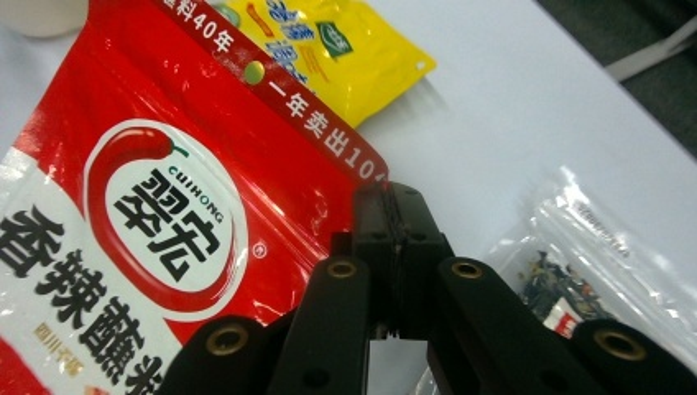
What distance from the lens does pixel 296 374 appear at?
4.8cm

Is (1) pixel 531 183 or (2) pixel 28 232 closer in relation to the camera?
(2) pixel 28 232

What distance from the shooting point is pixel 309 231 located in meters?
0.111

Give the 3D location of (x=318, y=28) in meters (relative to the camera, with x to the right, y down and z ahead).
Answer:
(-0.022, -0.126, 0.267)

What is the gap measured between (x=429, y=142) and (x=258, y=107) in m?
0.172

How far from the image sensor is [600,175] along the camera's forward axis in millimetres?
269

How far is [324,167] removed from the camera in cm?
10.3

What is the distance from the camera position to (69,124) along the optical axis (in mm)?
139

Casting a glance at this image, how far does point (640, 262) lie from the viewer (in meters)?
0.240

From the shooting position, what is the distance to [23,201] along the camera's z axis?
0.489 ft

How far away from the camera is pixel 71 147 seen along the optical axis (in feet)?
0.461

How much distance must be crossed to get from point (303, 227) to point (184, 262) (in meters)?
0.044

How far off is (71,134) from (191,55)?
0.206ft

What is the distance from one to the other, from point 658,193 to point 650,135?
0.176 ft

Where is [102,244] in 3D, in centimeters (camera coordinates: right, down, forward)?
(-10.0, 2.0, 14.5)

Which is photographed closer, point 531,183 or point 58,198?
point 58,198

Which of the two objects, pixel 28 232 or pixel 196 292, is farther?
pixel 28 232

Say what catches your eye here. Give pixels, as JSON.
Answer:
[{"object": "clear packet", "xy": [576, 272]}]
